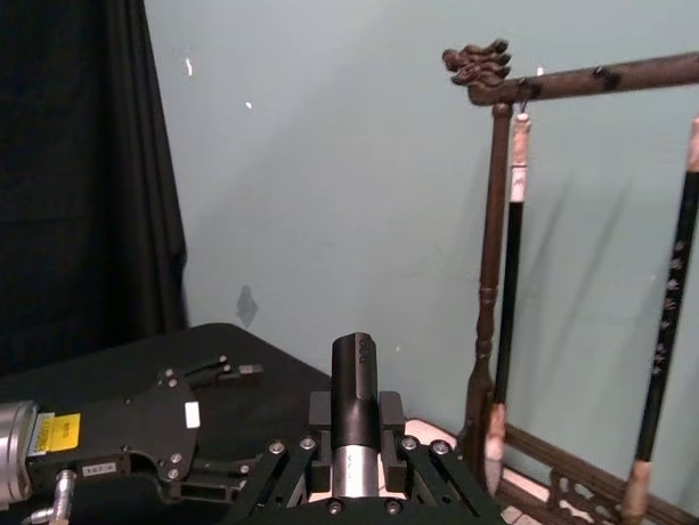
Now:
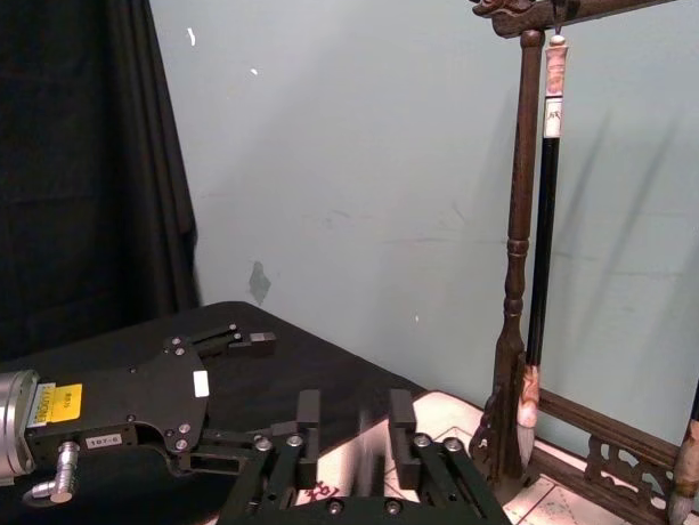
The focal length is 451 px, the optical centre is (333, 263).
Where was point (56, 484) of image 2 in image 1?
[54, 511]
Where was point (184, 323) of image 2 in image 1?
[172, 346]
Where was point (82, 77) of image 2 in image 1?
[80, 100]
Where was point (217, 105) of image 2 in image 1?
[211, 134]
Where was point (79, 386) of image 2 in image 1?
[77, 416]
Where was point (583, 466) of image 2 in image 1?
[545, 496]
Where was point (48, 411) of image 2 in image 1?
[48, 440]
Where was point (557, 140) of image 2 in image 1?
[521, 204]
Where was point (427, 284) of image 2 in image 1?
[407, 317]
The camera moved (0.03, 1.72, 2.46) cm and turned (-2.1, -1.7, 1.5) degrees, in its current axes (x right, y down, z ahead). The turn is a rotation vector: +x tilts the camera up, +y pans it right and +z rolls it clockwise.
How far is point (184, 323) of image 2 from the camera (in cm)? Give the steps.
Same point in image 1: (172, 346)
Lens distortion: small
With the camera's turn undone = (172, 346) rotated by (2.1, 1.7, -1.5) degrees = (190, 332)
Disparity in y = 332 − 323 = 9 px, too small to triangulate
Depth by eye ≈ 72.3 cm
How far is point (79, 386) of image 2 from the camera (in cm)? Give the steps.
Same point in image 1: (77, 416)
Lens distortion: small
With the camera's turn undone = (77, 416) rotated by (2.1, 1.7, -1.5) degrees = (101, 402)
Disparity in x = 101 − 79 = 22 px
Pixels from centre = 101 − 333 = -232 px
Depth = (focal length × move right − pixels from centre × move ahead) ÷ disparity = (451 × 0.03 − (-232) × 2.46) ÷ 22 = (13.53 − (-570.72)) ÷ 22 = 584.25 ÷ 22 = 26.6 cm
